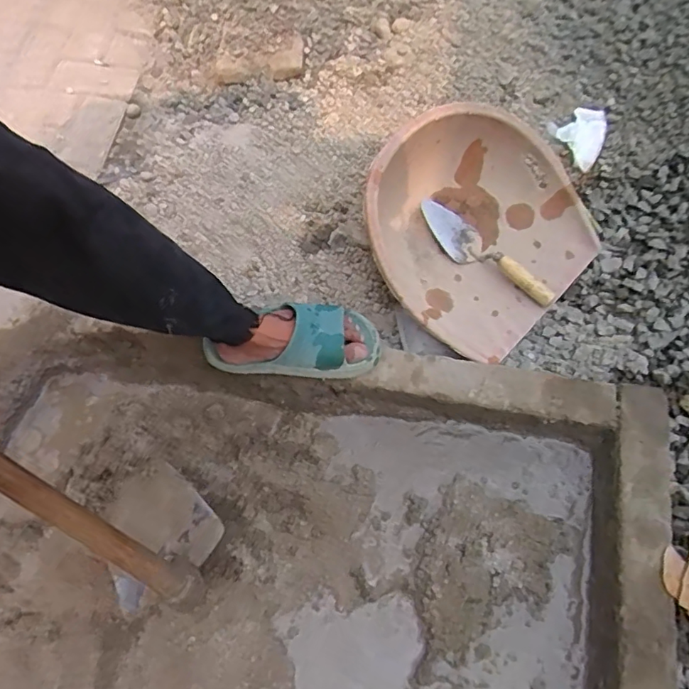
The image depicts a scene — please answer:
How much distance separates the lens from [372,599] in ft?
2.857

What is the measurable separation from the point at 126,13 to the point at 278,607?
150.6 centimetres

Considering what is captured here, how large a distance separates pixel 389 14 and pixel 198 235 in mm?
819

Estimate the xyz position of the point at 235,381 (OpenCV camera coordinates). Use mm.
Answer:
(-200, 68, 969)

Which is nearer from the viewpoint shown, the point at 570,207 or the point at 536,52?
the point at 570,207

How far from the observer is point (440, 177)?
1069 millimetres

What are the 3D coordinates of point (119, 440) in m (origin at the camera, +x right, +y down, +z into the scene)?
(-0.395, 0.169, 0.931)

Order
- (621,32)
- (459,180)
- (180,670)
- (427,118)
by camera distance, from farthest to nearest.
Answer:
(621,32) → (459,180) → (427,118) → (180,670)

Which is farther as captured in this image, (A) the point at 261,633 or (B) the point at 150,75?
(B) the point at 150,75

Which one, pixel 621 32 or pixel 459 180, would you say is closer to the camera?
pixel 459 180

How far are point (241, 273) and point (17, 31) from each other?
1044 mm

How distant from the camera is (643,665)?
28.46 inches

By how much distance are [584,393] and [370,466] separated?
38.2cm

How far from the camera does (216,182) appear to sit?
3.693 feet

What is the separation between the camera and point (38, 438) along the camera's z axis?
0.980 meters

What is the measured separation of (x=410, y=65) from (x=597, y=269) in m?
0.675

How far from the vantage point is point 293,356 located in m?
0.863

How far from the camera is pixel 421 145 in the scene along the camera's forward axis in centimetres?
101.6

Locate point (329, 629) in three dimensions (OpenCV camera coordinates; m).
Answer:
(-0.024, 0.466, 0.865)

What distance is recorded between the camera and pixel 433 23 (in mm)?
1368

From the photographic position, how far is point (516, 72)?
1.266 meters

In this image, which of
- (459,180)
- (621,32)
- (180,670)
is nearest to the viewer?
(180,670)

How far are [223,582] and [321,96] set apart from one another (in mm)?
1047
